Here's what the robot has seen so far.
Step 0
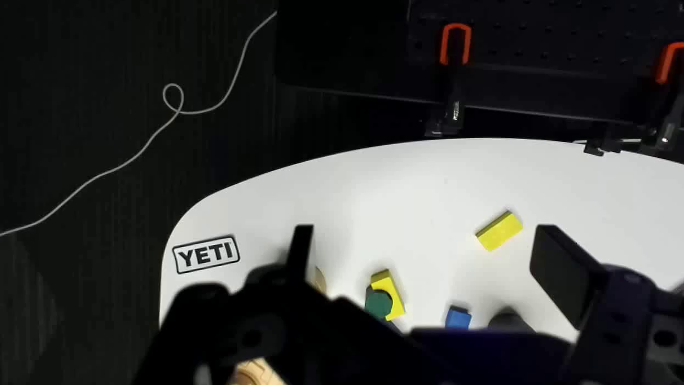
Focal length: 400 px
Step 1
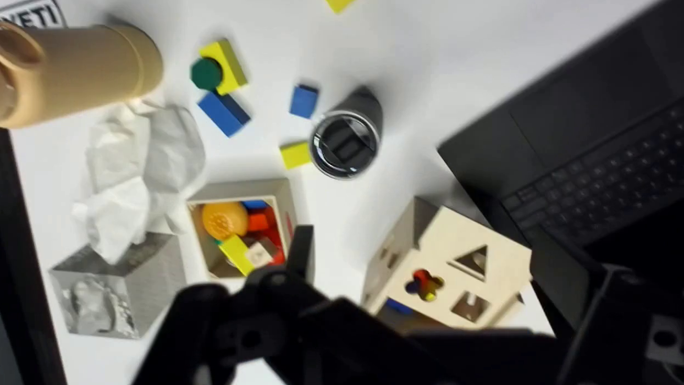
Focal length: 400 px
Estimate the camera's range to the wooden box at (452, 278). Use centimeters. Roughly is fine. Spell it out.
forty-four centimetres
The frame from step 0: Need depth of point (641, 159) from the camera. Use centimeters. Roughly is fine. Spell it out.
fifty-six centimetres
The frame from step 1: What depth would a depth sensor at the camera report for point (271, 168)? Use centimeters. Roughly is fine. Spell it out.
fifty-eight centimetres
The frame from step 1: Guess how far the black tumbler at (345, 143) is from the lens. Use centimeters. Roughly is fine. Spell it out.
forty centimetres
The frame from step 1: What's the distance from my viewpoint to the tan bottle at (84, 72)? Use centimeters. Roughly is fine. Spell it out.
forty-two centimetres
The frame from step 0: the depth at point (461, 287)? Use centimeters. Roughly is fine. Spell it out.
sixty centimetres
